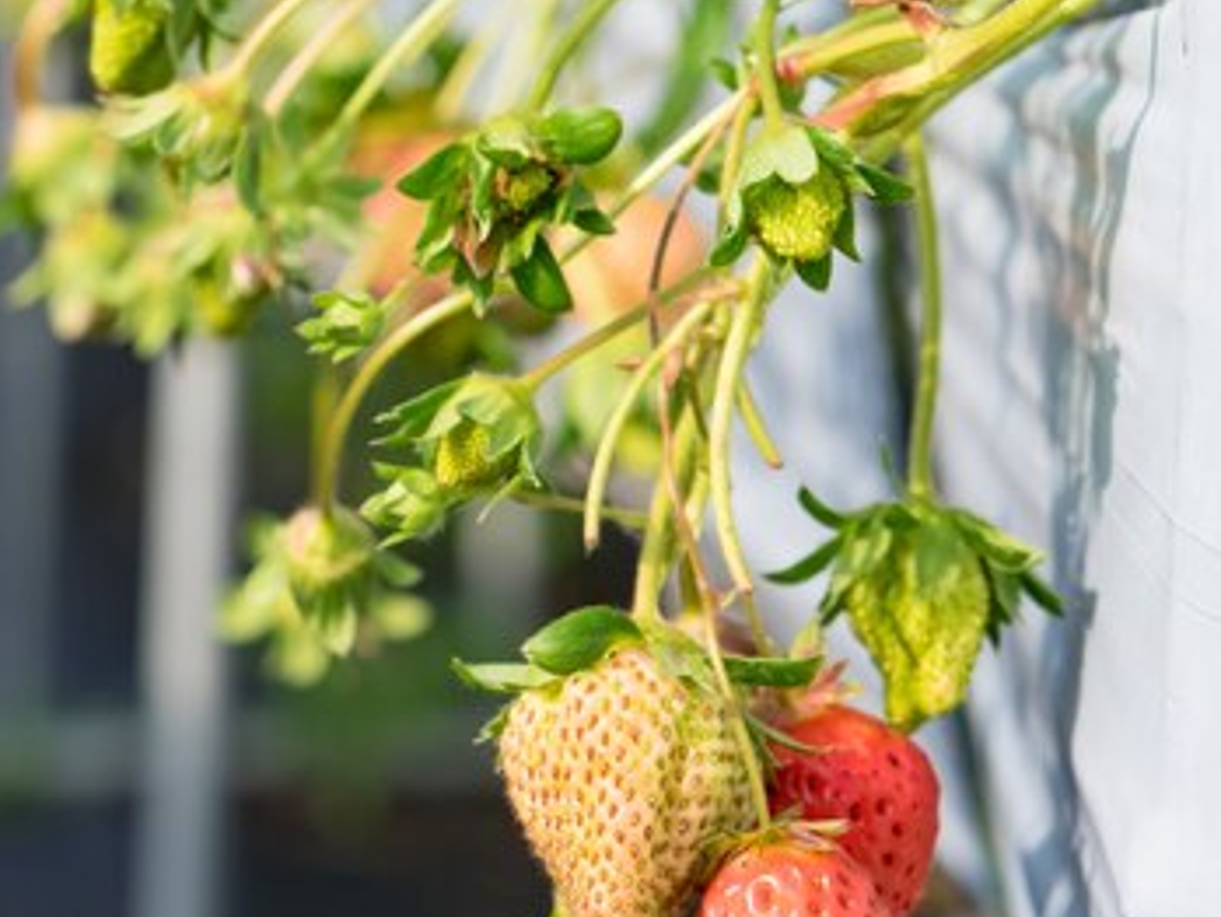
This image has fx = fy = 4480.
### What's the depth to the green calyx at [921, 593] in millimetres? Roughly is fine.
566 mm.

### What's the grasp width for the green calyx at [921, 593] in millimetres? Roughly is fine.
30 mm.

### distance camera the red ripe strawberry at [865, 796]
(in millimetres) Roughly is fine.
567 mm.

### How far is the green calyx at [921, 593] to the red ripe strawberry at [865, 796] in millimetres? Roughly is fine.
27 mm.

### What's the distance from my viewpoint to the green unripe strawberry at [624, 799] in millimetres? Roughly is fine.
536 mm.

